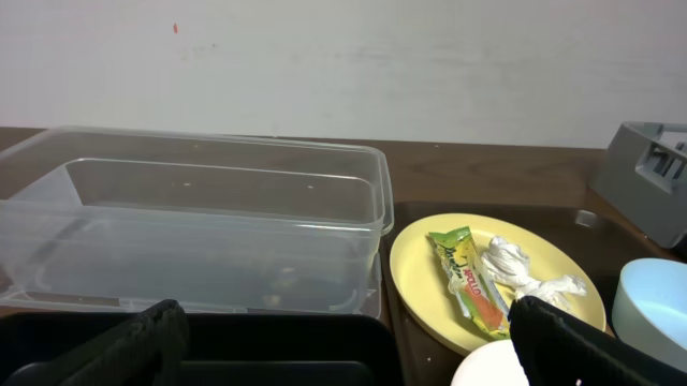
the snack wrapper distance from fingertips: 0.243 m
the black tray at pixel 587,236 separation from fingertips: 0.430 m
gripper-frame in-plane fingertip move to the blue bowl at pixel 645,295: 0.273 m to the right / 0.150 m down
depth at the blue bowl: 0.314 m
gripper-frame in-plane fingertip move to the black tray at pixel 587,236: 0.289 m to the right / 0.156 m down
